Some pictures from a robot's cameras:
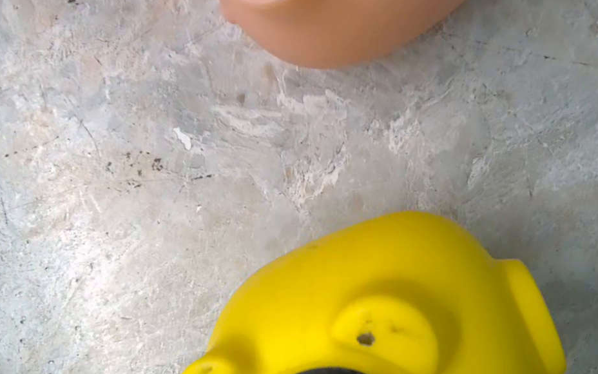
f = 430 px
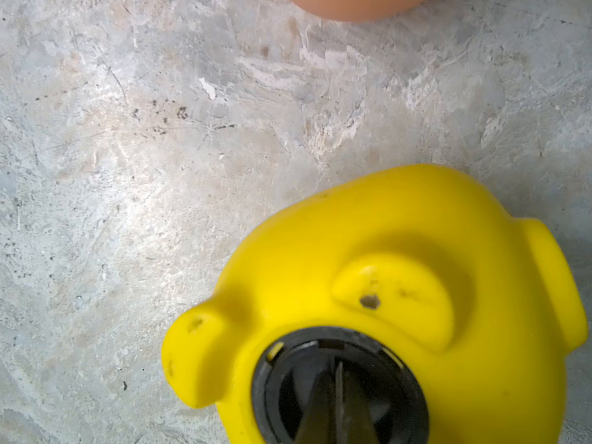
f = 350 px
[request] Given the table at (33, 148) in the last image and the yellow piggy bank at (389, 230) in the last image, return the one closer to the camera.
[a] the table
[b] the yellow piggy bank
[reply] [b]
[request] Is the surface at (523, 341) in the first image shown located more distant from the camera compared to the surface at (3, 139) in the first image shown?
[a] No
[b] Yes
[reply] [a]
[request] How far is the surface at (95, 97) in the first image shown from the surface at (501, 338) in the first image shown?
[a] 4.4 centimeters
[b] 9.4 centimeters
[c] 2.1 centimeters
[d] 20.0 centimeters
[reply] [d]
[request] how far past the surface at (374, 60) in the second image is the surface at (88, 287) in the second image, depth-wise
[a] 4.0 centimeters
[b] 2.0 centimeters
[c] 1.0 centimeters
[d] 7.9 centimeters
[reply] [a]
